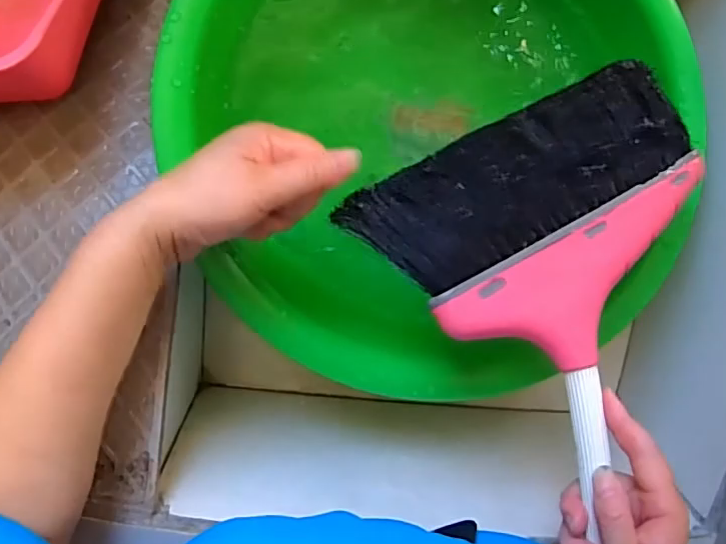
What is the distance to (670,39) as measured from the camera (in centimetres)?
37.2

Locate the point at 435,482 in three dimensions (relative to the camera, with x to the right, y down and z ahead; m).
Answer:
(0.056, 0.151, 0.430)

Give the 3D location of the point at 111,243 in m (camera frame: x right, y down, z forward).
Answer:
(-0.122, -0.015, 0.284)

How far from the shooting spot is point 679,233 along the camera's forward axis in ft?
1.340

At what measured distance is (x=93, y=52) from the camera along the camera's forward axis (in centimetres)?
41.7

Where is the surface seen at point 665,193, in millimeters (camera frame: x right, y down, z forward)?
(177, -47, 325)

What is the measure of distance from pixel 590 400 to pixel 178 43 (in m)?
0.319

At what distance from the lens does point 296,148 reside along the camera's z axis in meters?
0.326

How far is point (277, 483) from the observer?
401 mm

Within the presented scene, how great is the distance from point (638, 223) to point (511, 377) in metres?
0.143

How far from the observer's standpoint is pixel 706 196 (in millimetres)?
442

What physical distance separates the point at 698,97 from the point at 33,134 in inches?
18.95

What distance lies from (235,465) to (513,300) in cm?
23.1

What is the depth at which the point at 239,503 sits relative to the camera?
37.2cm

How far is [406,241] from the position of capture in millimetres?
330

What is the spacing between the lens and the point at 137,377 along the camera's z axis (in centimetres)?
35.5

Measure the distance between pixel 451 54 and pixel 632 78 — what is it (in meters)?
0.146
